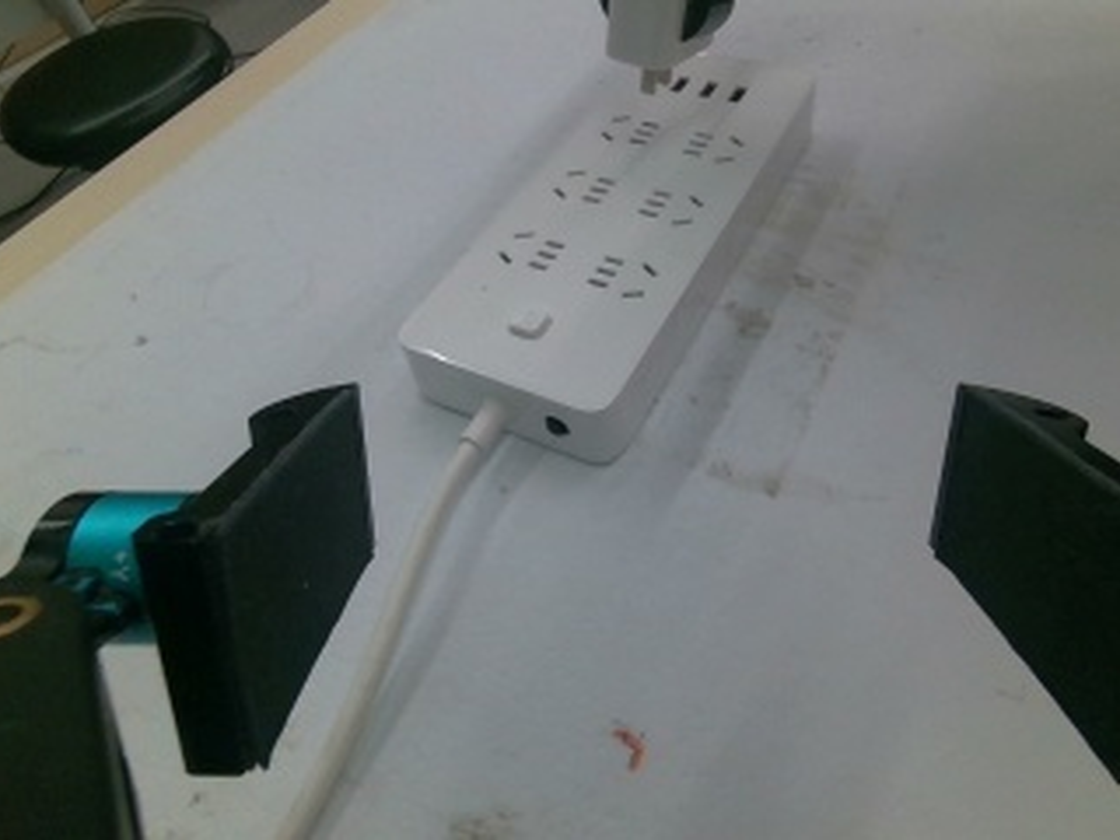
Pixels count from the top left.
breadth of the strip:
9.1 centimeters
